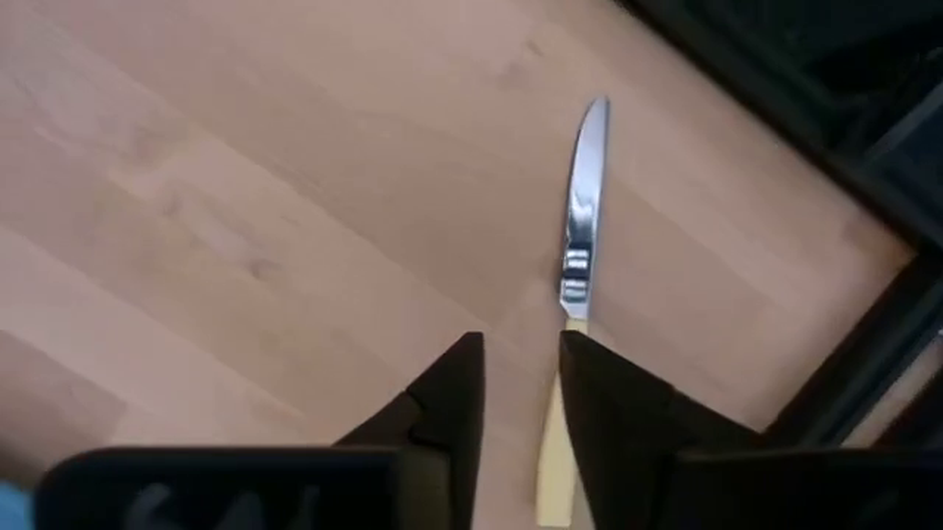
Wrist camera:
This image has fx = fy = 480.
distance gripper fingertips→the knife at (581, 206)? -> 5.7 inches.
